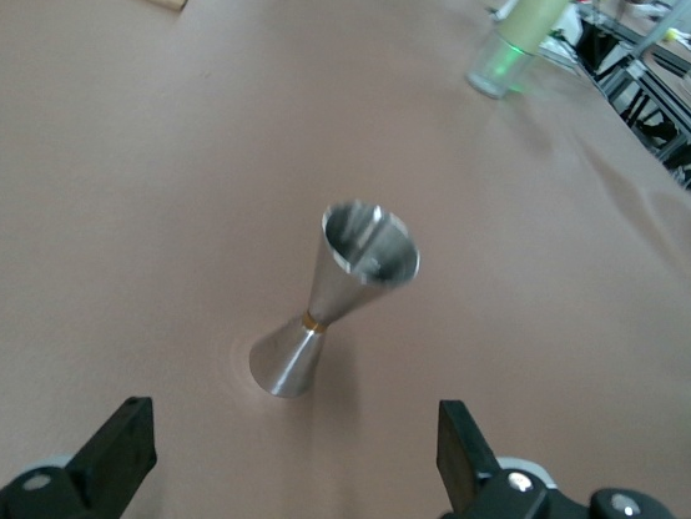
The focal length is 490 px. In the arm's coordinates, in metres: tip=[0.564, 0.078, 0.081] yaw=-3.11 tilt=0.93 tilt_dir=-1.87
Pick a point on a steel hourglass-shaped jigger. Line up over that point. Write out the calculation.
Steel hourglass-shaped jigger: at (337, 301)
Where the gripper would land: (228, 489)
Error right in the image ≈ 0.024 m
Error up in the image ≈ 0.062 m
Image right, in the arm's axes = (cos(yaw), sin(yaw)) = (cos(-3.11), sin(-3.11)) = (-1.000, -0.032)
Image up, in the arm's axes = (-sin(yaw), cos(yaw)) = (0.032, -1.000)
Move = error right × image right + error up × image up = 0.024 × (-1.000, -0.032) + 0.062 × (0.032, -1.000) = (-0.022, -0.063) m
Goal = tip + move = (0.564, 0.078) + (-0.022, -0.063) = (0.542, 0.015) m
Distance to move = √((-0.022)² + (-0.063)²) = 0.067 m
Lined up before moving (within 0.02 m)? 0.067 ≥ 0.02, so no
